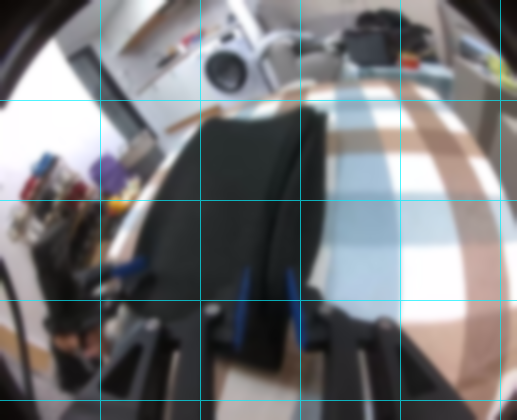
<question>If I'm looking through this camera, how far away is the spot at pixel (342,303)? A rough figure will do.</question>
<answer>Around 6 in.</answer>
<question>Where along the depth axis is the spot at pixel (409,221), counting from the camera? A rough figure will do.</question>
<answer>Its depth is about 6 in.</answer>
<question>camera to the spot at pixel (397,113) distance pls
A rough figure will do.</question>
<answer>The depth is 10 in.</answer>
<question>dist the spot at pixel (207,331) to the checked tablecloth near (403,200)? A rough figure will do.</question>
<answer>~8 in</answer>
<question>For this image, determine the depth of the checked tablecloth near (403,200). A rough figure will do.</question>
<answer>Estimated at 7 in.</answer>
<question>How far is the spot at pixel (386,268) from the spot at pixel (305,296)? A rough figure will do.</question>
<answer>Roughly 4 in in a straight line.</answer>
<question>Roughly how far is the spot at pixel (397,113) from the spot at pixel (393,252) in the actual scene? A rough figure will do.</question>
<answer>It comes to 11 in.</answer>
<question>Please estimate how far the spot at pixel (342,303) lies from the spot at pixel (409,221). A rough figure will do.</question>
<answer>Approximately 4 in.</answer>
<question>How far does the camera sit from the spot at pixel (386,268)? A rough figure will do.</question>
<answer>The camera is 6 in from the spot at pixel (386,268).</answer>
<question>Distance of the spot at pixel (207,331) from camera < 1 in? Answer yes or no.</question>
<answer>no</answer>
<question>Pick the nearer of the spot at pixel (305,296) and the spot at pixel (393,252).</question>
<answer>That would be the spot at pixel (305,296).</answer>
